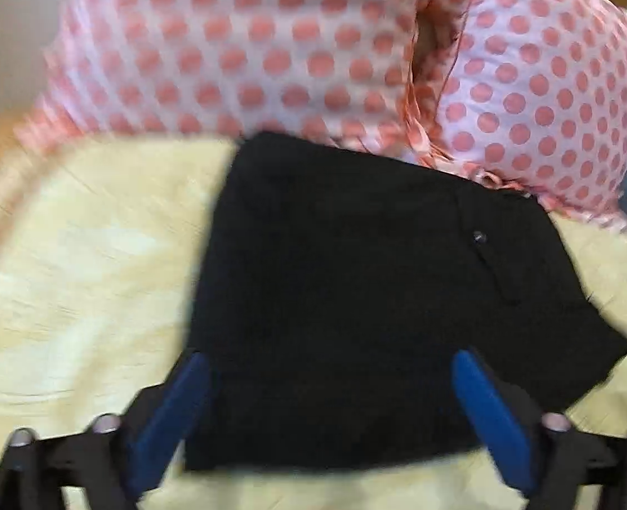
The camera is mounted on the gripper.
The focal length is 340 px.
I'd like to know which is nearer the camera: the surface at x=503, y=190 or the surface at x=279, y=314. The surface at x=279, y=314
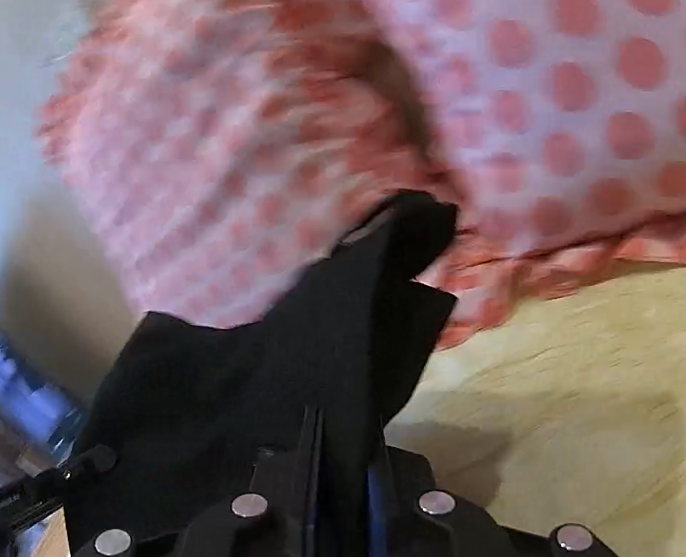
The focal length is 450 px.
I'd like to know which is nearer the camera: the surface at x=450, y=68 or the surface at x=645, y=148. The surface at x=645, y=148
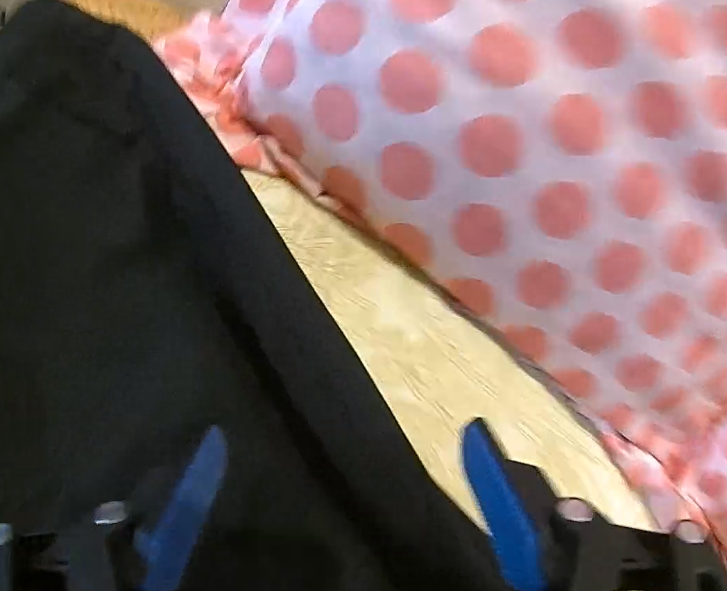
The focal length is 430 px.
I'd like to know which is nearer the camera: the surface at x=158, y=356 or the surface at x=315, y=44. The surface at x=158, y=356
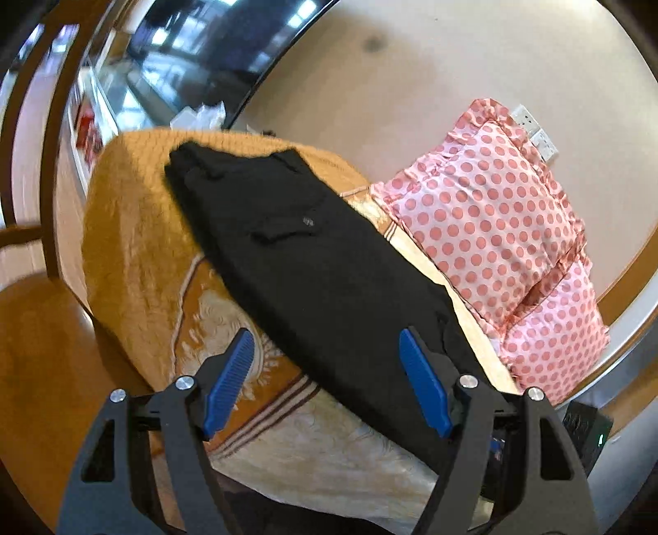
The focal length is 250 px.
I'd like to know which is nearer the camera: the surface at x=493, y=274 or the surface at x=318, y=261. The surface at x=318, y=261
